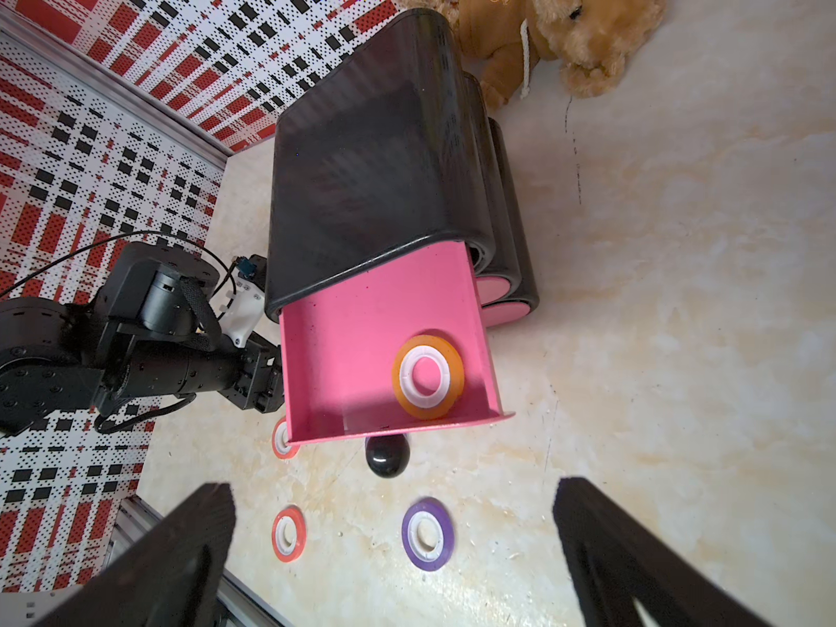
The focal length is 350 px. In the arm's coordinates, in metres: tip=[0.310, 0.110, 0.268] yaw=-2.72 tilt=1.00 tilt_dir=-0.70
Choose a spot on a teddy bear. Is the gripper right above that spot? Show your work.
Teddy bear: pixel (590, 33)
Where the gripper would land: (564, 481)
Gap right in the picture ≈ 0.095 m
Gap up in the picture ≈ 0.356 m
Picture right, in the arm's axes = (cos(yaw), sin(yaw)) = (cos(-2.72), sin(-2.72)) = (-0.912, -0.409)
Picture up, in the arm's axes = (-sin(yaw), cos(yaw)) = (0.409, -0.912)
Move = gap right × picture right + gap up × picture up = 0.095 × (-0.912, -0.409) + 0.356 × (0.409, -0.912) = (0.059, -0.364) m
Goal = tip + move = (0.310, 0.110) + (0.059, -0.364) = (0.369, -0.254) m
Length of the move = √(0.059² + (-0.364)²) = 0.369 m
Lined up (within 0.02 m)? 0.369 ≥ 0.02, so no
